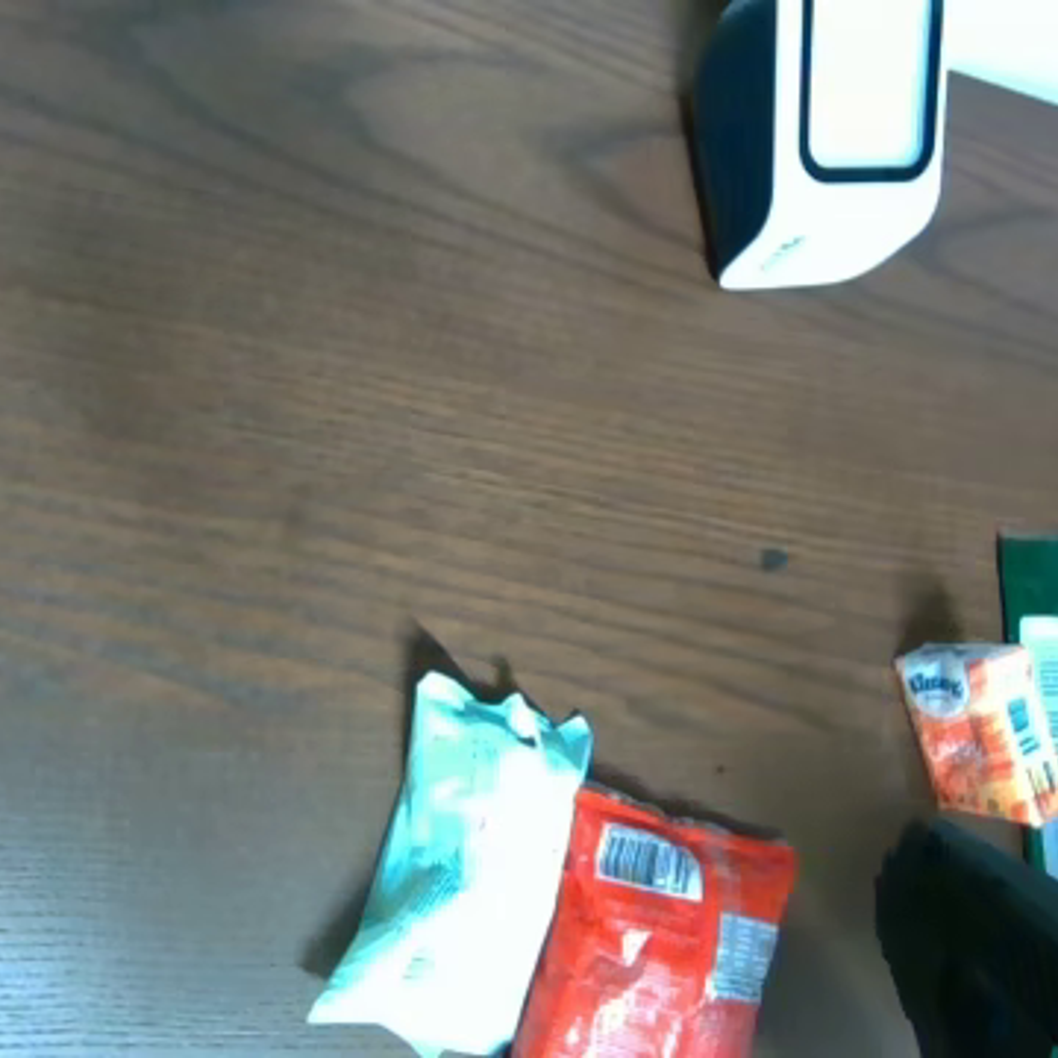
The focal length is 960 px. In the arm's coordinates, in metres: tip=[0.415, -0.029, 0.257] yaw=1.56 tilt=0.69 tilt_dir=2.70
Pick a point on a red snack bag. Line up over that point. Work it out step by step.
Red snack bag: at (677, 886)
Where the gripper would land: (171, 732)
Offset right in the image ≈ 0.189 m
Offset up in the image ≈ -0.057 m
Image right, in the arm's axes = (cos(yaw), sin(yaw)) = (cos(1.56), sin(1.56)) = (0.011, 1.000)
Image up, in the arm's axes = (-sin(yaw), cos(yaw)) = (-1.000, 0.011)
Move = offset right × image right + offset up × image up = 0.189 × (0.011, 1.000) + (-0.057) × (-1.000, 0.011) = (0.059, 0.188) m
New position = tip + move = (0.415, -0.029) + (0.059, 0.188) = (0.474, 0.159) m
Distance to move = √(0.059² + 0.188²) = 0.197 m
Lined up before moving (within 0.02 m)? 0.197 ≥ 0.02, so no
